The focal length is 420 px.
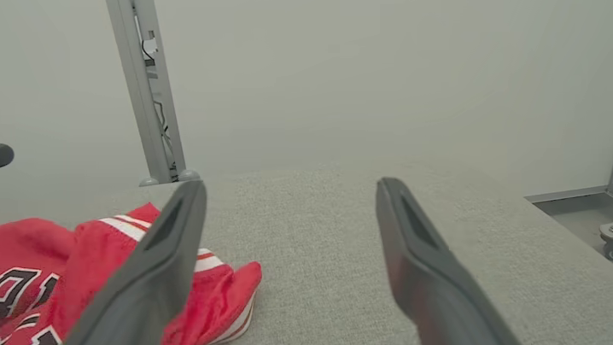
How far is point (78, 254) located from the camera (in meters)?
0.228

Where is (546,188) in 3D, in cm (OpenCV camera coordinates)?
(54.4, 3.4, 99.2)

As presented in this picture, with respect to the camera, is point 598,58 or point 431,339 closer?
point 431,339

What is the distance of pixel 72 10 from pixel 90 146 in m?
0.233

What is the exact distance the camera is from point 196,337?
25.1 cm

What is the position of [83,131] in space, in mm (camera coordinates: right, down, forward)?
(-385, -70, 707)

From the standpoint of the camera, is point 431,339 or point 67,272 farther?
point 67,272

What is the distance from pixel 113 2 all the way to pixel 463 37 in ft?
2.014

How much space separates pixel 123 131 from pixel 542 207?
0.928m

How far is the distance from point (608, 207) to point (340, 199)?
0.917m

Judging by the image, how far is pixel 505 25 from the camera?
2.557 ft

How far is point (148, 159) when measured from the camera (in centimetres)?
76.2

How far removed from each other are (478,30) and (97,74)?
68.1 cm

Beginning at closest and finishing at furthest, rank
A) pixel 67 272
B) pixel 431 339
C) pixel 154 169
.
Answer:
pixel 431 339
pixel 67 272
pixel 154 169

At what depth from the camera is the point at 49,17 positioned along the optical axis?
0.611m

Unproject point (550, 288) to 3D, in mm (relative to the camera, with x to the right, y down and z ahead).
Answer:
(178, 84, 327)

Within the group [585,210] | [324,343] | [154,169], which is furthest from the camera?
[585,210]

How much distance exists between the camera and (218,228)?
389mm

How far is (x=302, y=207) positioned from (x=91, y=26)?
475 millimetres

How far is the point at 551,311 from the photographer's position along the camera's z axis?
1.001 feet

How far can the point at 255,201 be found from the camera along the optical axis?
43.9cm

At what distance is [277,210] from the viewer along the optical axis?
41.9 centimetres
